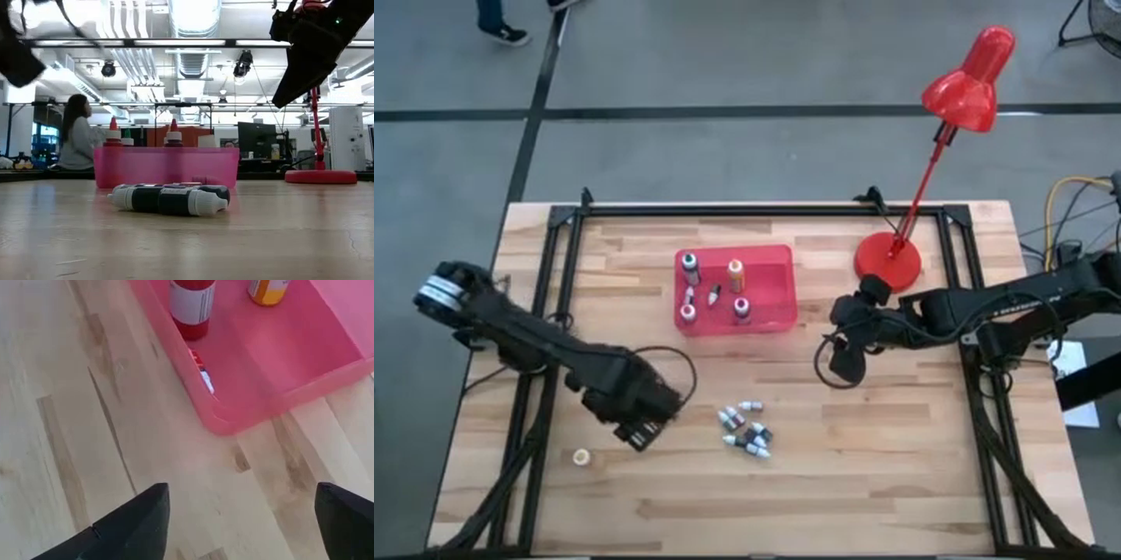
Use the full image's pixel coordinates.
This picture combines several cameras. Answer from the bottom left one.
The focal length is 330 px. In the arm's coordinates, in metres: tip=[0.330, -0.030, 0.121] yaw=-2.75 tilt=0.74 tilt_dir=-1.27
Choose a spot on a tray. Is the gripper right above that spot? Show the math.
Tray: pixel (322, 355)
Spot straight below the gripper: (218, 541)
Error right in the picture ~ 0.094 m
Error up in the picture ~ 0.164 m
Picture right, in the arm's axes = (cos(yaw), sin(yaw)) = (cos(-2.75), sin(-2.75)) = (-0.924, -0.382)
Picture up, in the arm's axes = (-sin(yaw), cos(yaw)) = (0.382, -0.924)
Move = error right * picture right + error up * picture up = 0.094 * (-0.924, -0.382) + 0.164 * (0.382, -0.924) = (-0.024, -0.187) m
New position = tip + move = (0.330, -0.030) + (-0.024, -0.187) = (0.306, -0.217) m
Distance to move = sqrt((-0.024)**2 + (-0.187)**2) = 0.189 m
Lined up (within 0.02 m)? 0.189 >= 0.02, so no
